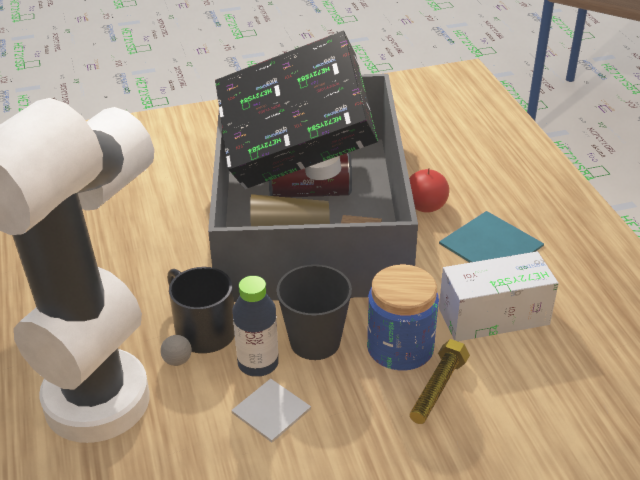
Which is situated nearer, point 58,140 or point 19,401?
point 58,140

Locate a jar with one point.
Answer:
[402,317]

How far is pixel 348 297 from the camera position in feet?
3.568

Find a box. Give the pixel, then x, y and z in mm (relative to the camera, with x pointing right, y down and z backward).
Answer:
(294,111), at (-35, -177, -1272)

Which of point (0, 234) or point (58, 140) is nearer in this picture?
point (58, 140)

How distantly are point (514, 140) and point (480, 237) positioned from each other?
271mm

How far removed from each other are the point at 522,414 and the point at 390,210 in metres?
0.405

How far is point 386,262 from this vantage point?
1.181m

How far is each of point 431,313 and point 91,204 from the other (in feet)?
1.433

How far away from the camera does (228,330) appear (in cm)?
114.1

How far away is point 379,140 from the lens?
1.504 metres

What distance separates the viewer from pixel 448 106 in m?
1.590

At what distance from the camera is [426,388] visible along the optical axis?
1.064 meters

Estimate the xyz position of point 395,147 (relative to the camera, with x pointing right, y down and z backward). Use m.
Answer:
(0.107, -0.131, -1.309)

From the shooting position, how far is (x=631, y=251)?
128.5cm

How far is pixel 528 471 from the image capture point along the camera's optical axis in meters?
1.001

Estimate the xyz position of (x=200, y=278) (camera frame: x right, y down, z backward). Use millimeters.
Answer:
(-151, 49, -1162)

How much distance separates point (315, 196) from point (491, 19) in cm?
218.1

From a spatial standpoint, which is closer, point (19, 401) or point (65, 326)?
point (65, 326)
